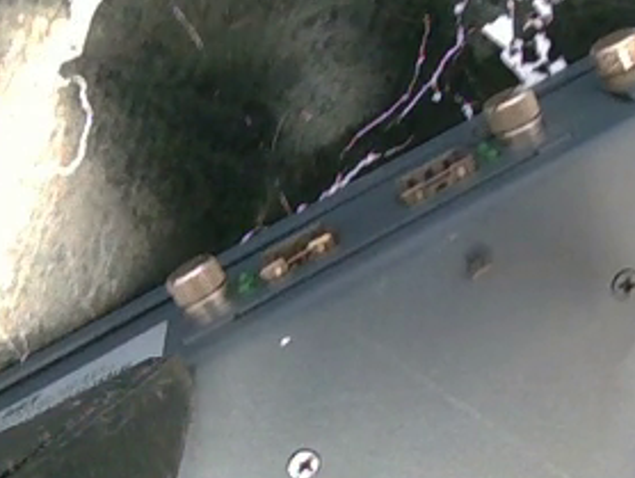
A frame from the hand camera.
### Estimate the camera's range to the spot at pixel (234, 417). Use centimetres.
16.0 centimetres

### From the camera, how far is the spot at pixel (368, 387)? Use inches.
6.3 inches

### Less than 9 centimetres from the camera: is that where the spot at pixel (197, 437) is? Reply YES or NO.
NO

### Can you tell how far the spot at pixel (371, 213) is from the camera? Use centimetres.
17.2 centimetres

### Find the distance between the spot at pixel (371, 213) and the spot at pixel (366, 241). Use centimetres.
1.2 centimetres

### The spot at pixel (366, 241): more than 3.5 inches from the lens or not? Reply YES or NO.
YES

